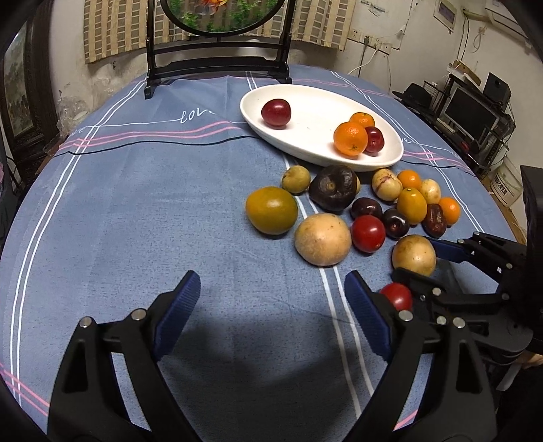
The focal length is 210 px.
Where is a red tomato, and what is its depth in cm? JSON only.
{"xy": [397, 296], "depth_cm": 12.5}
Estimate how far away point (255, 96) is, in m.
0.301
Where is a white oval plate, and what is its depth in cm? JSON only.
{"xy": [316, 102], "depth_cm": 35.3}
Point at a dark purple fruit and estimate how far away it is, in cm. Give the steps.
Pixel: (334, 192)
Opposite edges: (317, 173), (351, 202)
Size in pixels = sqrt((351 - 317)^2 + (202 - 173)^2) = 45 px
Physical size: about 4.3 cm
Distance = focal length * physical size / size in pixels = 210 * 4.3 / 45 = 20.1 cm
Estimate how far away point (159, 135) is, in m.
0.244
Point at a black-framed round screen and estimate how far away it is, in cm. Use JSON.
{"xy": [217, 41], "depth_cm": 36.6}
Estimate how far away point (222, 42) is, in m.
0.366
